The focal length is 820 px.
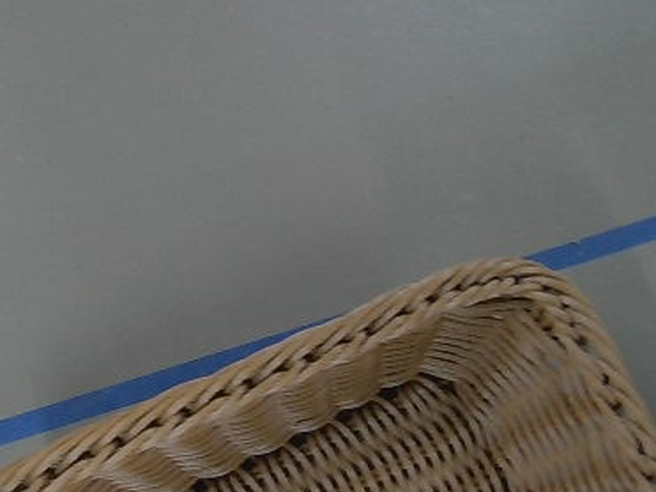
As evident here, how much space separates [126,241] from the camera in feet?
1.134

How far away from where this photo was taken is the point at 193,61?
0.366 m

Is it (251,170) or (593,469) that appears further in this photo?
(251,170)

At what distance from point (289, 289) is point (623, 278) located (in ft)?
0.474

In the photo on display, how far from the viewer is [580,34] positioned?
15.39 inches

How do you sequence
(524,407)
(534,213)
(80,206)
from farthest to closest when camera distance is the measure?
1. (534,213)
2. (80,206)
3. (524,407)

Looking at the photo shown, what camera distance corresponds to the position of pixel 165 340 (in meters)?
0.339

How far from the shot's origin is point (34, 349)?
331 mm

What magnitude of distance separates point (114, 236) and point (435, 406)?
0.151 metres

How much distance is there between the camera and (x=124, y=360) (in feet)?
1.099

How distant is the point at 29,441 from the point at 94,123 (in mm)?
139

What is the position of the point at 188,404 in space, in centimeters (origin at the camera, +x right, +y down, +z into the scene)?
(-4.6, 5.2, 26.6)

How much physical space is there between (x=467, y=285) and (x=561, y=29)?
163mm

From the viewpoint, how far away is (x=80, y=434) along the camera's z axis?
0.261 m

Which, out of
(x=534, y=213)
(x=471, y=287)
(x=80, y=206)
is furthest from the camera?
(x=534, y=213)

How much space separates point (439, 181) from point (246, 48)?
10.4 cm

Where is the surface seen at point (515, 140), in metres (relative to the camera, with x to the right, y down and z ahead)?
(0.082, -0.046, 0.376)

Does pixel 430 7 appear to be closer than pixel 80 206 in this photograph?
No

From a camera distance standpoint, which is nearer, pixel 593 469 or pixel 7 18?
pixel 593 469

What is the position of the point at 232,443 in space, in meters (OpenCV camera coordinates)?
(-0.035, 0.073, 0.297)

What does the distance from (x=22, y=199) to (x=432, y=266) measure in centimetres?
17.9

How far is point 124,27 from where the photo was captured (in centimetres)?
36.5

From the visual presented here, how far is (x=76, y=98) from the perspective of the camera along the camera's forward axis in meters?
0.356
